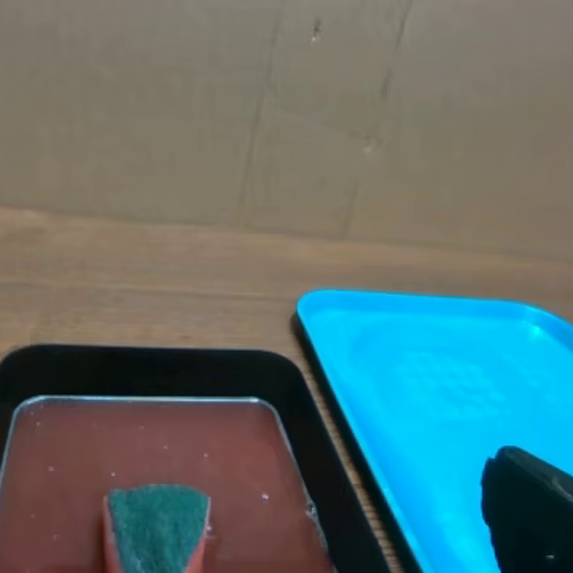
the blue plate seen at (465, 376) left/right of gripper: right
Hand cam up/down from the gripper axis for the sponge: down
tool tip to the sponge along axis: 0.102 m
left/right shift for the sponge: 0.038 m left
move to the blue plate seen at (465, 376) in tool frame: 0.197 m right, 0.191 m down and 0.294 m forward
